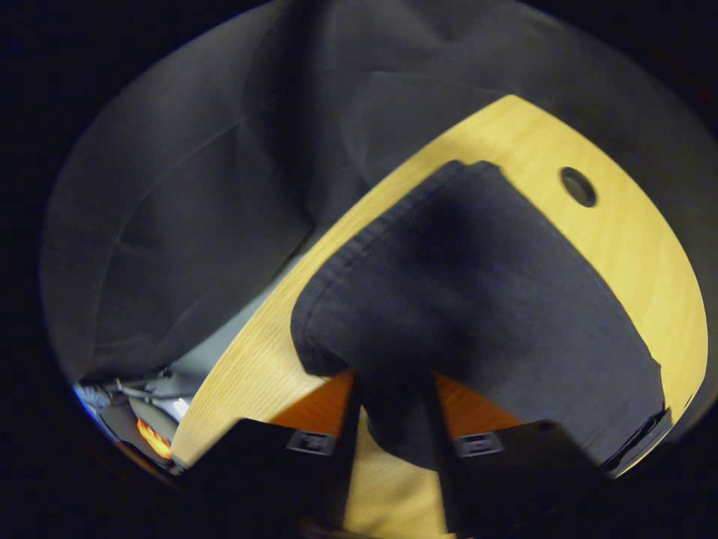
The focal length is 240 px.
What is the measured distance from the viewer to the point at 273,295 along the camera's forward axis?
16.4 cm

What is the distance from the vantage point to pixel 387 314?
0.147 m

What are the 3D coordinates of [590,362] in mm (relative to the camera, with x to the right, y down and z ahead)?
(184, 87, 110)

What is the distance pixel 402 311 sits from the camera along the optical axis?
5.78 inches

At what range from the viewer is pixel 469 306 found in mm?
143

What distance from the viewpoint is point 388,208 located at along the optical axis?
0.541 feet

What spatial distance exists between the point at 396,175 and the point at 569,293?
17.6 centimetres

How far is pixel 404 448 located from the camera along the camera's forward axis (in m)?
0.118

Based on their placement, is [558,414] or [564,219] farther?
[564,219]

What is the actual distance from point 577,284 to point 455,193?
0.432 feet

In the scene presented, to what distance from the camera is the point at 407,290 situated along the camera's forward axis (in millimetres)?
150

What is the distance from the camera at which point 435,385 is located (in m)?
0.108

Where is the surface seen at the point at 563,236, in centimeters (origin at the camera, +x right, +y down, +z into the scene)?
(16.7, -3.4, 14.3)

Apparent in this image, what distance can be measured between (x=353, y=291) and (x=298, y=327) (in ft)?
0.151

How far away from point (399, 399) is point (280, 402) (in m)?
0.088

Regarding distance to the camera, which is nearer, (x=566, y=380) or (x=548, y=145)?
(x=566, y=380)

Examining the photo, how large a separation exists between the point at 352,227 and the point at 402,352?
0.335ft

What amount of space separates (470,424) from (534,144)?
0.276 metres

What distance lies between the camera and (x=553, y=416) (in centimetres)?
10.3

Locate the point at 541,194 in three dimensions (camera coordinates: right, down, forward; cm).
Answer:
(15.4, -7.7, 15.4)
